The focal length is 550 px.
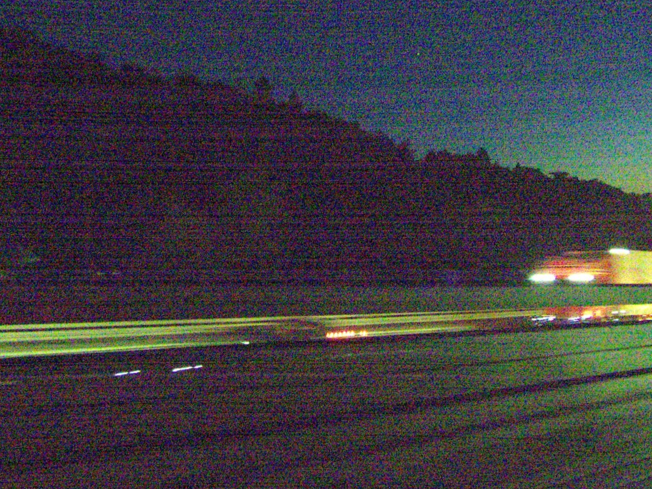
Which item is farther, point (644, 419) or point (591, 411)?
point (644, 419)

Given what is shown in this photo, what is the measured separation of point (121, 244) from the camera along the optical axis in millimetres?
70476

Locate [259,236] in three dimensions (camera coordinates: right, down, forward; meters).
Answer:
(-6.95, -0.72, 56.99)

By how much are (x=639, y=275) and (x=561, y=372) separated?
28.9 m

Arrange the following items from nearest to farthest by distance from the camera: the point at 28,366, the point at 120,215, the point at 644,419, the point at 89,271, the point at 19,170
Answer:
1. the point at 28,366
2. the point at 644,419
3. the point at 89,271
4. the point at 19,170
5. the point at 120,215

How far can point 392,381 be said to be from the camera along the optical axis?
321 cm

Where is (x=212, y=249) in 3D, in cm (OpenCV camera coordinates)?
(-1055, 43, 5008)

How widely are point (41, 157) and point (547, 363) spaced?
83396 mm

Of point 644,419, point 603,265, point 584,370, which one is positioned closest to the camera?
point 584,370

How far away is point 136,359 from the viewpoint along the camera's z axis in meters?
2.32

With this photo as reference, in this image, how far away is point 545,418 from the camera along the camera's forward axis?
160 inches

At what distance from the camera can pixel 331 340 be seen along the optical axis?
304 cm

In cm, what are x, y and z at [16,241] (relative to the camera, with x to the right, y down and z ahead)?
(-3818, -39, 6468)

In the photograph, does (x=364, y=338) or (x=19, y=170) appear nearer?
(x=364, y=338)

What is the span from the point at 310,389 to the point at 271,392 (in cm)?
26

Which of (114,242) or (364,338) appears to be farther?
(114,242)

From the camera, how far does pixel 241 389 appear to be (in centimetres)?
260

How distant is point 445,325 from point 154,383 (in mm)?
2160

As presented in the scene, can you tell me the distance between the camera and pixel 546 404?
162 inches

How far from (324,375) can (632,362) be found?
3226mm

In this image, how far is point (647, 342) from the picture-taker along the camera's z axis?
16.3ft

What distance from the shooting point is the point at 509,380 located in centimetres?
386

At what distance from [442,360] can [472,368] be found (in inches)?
10.5
